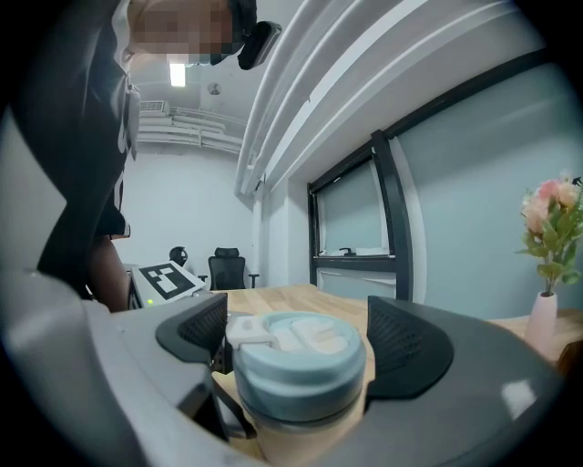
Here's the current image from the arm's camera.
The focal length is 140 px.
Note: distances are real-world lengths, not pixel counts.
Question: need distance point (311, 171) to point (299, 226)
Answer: approx. 58 cm

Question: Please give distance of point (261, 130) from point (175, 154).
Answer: approx. 157 cm

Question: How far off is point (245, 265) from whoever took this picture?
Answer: approx. 208 cm

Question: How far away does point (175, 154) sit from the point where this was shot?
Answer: approx. 175 cm

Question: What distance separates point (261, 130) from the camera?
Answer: approx. 204 cm

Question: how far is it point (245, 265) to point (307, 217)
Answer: approx. 128 cm

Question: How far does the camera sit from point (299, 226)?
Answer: approx. 144 cm

